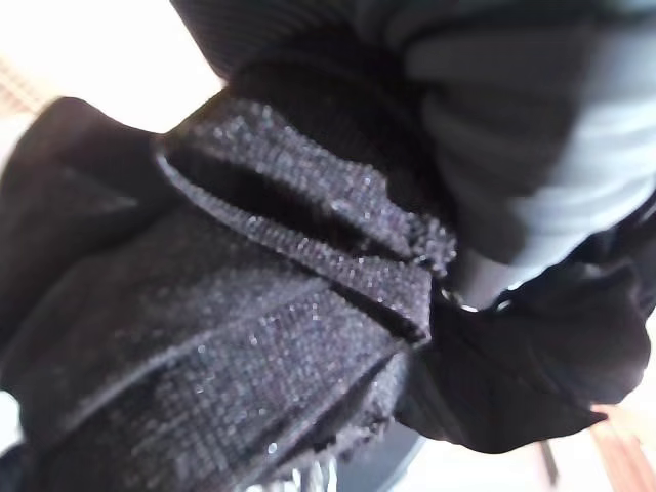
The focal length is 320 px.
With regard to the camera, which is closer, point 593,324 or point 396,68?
point 396,68

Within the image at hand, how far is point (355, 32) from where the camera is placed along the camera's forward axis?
0.063 m

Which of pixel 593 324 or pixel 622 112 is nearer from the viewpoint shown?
pixel 622 112

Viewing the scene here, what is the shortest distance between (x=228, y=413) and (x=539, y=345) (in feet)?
0.394

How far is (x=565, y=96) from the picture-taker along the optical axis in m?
0.043

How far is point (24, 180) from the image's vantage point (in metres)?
0.071

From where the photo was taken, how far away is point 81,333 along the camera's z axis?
0.203 ft

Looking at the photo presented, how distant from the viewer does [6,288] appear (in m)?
0.067

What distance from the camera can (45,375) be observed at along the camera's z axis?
0.061 meters

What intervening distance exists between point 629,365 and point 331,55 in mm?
149

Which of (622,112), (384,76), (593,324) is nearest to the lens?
(622,112)

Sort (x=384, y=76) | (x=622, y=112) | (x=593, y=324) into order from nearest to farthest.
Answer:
1. (x=622, y=112)
2. (x=384, y=76)
3. (x=593, y=324)

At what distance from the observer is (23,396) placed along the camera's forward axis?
0.201 ft

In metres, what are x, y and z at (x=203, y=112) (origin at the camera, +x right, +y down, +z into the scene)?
(-0.025, -0.029, 0.061)

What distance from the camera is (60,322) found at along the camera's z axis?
0.213 ft

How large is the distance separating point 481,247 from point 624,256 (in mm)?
79

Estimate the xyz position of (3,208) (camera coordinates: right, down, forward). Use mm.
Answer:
(-73, -12, 70)

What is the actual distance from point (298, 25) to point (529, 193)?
56mm

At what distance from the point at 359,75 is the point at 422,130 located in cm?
1.6

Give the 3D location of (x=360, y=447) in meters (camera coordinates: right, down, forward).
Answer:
(0.006, 0.046, 0.081)

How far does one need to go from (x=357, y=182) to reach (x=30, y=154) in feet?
0.246

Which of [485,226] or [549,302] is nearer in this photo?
[485,226]

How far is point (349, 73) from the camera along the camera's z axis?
0.205ft
